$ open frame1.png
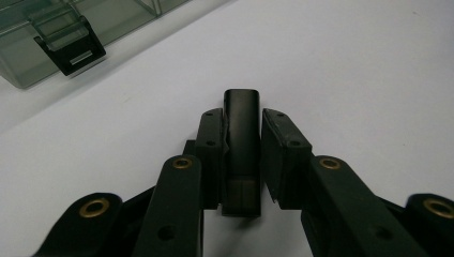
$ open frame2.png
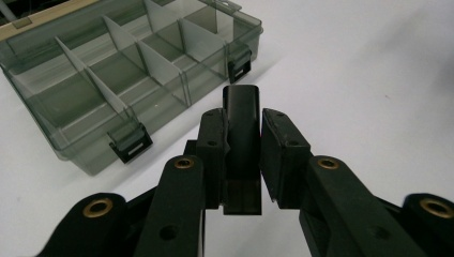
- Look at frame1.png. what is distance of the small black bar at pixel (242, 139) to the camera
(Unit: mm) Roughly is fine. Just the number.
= 94
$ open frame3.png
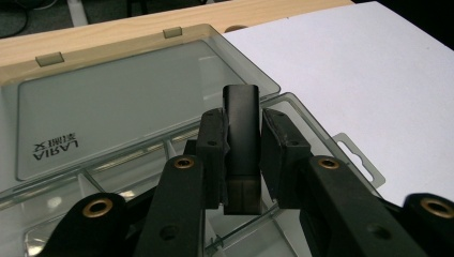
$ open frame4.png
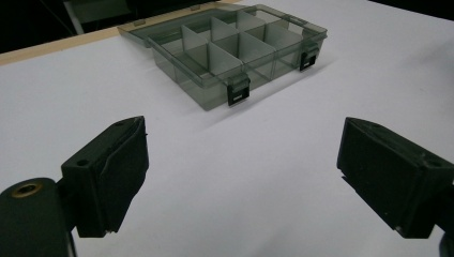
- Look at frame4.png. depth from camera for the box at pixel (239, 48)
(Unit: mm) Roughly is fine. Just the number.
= 304
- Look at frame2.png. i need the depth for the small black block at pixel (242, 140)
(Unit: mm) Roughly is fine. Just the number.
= 93
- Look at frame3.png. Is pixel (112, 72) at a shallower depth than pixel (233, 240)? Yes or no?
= no
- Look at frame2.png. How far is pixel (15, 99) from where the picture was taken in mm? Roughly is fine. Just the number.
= 224
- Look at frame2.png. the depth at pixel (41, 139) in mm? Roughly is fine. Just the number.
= 194
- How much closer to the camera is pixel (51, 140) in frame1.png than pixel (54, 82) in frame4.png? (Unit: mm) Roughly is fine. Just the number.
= 166
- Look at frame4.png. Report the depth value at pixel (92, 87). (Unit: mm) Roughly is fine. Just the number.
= 277
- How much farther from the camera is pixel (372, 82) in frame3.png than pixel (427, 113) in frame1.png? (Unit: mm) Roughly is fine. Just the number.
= 135
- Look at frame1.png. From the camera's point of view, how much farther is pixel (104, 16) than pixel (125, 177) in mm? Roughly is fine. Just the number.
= 29
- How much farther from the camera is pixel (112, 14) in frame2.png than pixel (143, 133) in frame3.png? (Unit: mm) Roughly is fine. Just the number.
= 60
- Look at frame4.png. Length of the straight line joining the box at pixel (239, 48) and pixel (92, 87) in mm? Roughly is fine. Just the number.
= 188
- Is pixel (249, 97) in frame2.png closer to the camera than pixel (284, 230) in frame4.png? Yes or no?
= yes
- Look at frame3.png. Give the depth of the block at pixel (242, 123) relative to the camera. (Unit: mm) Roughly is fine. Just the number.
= 97
